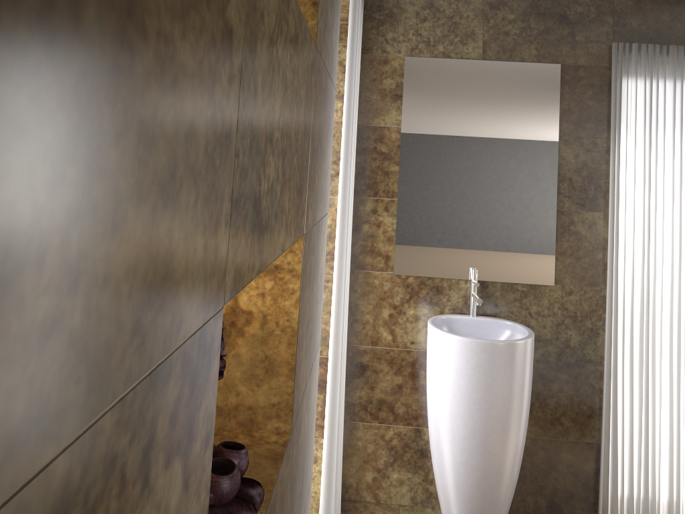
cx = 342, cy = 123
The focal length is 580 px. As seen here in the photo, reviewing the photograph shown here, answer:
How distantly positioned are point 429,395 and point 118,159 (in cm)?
256

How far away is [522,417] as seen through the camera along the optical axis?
238 centimetres

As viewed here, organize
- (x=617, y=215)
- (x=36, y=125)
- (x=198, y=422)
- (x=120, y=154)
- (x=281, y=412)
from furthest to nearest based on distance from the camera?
(x=617, y=215) > (x=281, y=412) > (x=198, y=422) > (x=120, y=154) > (x=36, y=125)

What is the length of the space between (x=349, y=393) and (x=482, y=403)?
72 cm

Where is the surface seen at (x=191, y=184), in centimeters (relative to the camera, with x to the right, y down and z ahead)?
(-10, 4, 39)

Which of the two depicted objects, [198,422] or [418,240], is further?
[418,240]

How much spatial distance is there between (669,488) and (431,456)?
112 cm

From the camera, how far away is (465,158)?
284 cm

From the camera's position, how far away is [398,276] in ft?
9.23

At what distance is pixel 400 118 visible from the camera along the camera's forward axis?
9.45 feet

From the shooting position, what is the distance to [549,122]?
2.83 meters

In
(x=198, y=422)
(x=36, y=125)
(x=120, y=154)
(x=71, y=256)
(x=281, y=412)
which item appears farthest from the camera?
(x=281, y=412)

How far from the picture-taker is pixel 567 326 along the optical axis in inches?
108

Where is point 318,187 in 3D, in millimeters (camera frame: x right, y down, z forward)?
(-54, 144, 1319)

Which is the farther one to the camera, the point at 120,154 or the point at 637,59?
the point at 637,59

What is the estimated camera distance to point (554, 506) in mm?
2689

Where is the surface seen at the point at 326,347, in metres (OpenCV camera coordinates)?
(-0.07, 1.01, 2.61)

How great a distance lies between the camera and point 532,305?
277 cm

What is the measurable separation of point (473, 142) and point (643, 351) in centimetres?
123

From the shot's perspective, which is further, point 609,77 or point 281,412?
point 609,77

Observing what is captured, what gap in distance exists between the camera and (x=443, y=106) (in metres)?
2.87

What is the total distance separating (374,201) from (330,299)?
0.52 metres

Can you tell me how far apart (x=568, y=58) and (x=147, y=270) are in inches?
112
